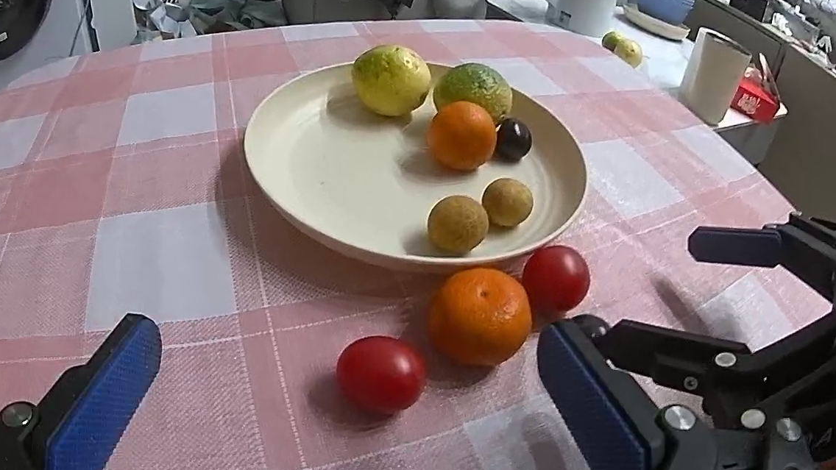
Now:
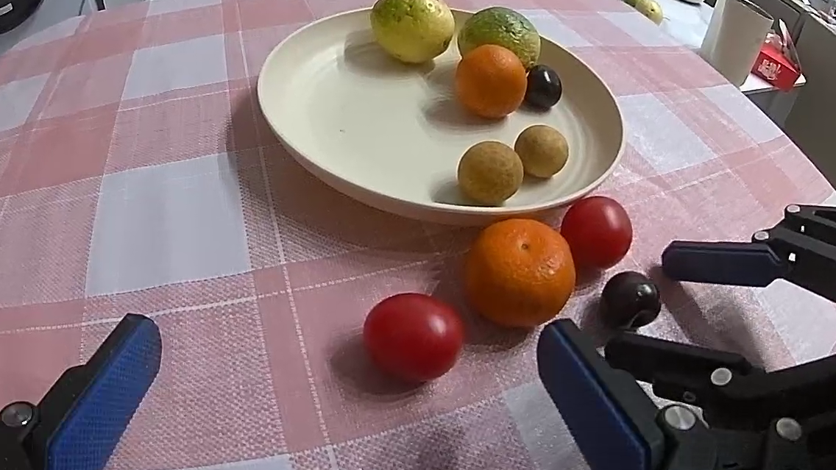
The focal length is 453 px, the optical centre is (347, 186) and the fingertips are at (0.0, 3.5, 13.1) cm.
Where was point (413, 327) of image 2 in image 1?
[381, 366]
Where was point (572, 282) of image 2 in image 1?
[527, 326]
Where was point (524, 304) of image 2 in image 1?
[481, 345]
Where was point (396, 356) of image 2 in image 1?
[366, 391]
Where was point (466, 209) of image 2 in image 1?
[432, 260]
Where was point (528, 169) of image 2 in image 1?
[493, 220]
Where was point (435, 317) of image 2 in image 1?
[400, 357]
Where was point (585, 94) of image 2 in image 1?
[554, 144]
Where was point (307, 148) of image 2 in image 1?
[288, 200]
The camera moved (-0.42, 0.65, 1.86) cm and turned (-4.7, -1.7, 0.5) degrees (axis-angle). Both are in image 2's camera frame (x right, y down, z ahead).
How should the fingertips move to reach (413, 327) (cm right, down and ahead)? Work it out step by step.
Same point in image 1: (381, 366)
Lens distortion: too large to triangulate
Depth ≈ 13.1 cm
Right of the camera ≈ 2.0 cm
Down from the camera ≈ 4.3 cm
Offset = (right, down, depth) − fingertips = (2.0, 4.3, 13.1) − (0.0, 3.5, 13.1) = (2.0, 0.8, 0.0) cm
Between the fingers? maybe
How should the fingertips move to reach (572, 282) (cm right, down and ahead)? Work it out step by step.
Same point in image 1: (527, 326)
Lens distortion: too large to triangulate
Depth ≈ 14.4 cm
Right of the camera ≈ 8.0 cm
Down from the camera ≈ 3.4 cm
Offset = (right, down, depth) − fingertips = (8.0, 3.4, 14.4) − (0.0, 3.5, 13.1) = (8.0, -0.1, 1.3) cm
Between the fingers? no
